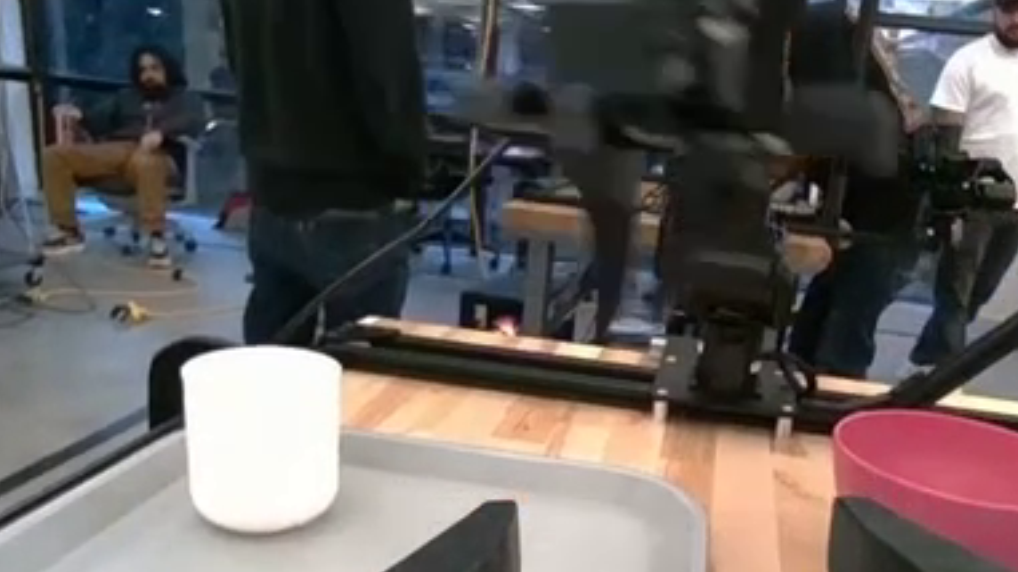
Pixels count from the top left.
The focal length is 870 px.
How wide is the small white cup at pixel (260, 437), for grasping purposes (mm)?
85 mm.
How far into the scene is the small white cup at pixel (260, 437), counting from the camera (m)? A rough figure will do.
0.48 m.
